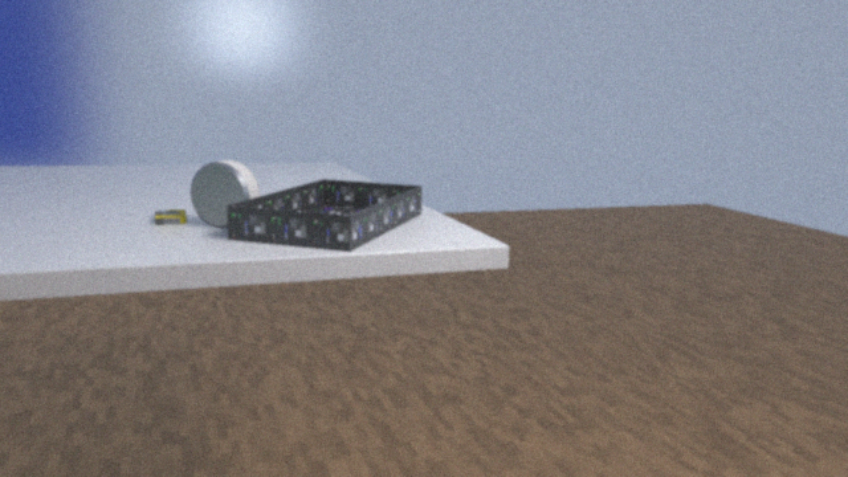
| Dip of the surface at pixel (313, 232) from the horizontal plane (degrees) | 90 |
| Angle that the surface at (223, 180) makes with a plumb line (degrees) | 0 |
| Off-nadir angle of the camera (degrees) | 78 |
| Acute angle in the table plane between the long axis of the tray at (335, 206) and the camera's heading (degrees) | 17 |
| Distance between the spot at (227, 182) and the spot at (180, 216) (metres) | 0.091 |
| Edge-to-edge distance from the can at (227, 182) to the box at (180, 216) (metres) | 0.020 |
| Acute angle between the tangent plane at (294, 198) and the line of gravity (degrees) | 0 |
